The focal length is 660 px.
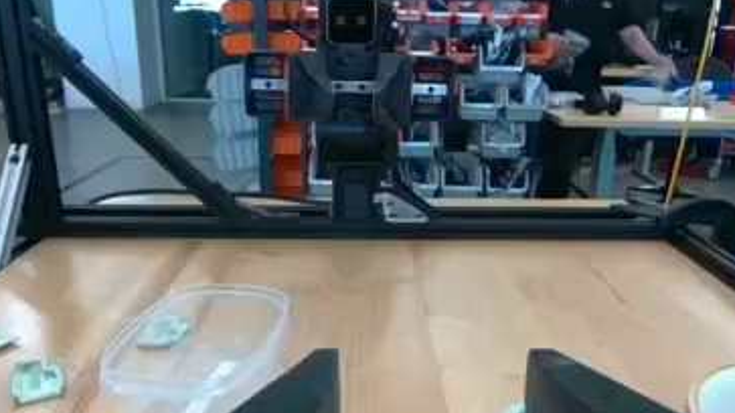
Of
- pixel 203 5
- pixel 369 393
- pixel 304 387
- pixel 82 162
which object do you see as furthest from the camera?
pixel 203 5

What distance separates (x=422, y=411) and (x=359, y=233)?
0.351 metres

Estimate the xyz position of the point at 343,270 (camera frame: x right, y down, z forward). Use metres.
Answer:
(-0.025, 0.065, 0.652)

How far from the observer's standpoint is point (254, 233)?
74.3 centimetres

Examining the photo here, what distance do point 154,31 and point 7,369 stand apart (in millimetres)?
5005

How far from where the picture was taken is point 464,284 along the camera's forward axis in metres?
0.620

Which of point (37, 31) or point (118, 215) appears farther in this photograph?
point (118, 215)

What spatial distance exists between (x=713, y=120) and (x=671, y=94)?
272mm

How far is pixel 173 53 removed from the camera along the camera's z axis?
5130 mm

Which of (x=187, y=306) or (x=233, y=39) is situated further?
(x=233, y=39)

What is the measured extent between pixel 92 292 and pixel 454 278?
0.337m

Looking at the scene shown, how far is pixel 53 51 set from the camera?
69.8 cm

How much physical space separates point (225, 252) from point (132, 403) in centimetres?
33.2

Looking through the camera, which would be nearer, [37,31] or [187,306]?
[187,306]

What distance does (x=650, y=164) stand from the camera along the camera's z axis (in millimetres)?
4071

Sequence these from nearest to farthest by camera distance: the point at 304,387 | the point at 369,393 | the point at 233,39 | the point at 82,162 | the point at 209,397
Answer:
the point at 304,387 < the point at 209,397 < the point at 369,393 < the point at 233,39 < the point at 82,162

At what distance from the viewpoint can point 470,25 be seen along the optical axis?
86.90 inches

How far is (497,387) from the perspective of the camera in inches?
17.25

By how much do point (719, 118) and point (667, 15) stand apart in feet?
7.975

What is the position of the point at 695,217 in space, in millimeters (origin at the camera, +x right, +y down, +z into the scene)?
(371, 14, 743)

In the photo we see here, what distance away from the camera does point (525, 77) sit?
219.7cm

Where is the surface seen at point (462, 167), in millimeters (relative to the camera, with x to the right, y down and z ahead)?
(335, -135, 2346)

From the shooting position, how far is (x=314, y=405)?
0.081 metres
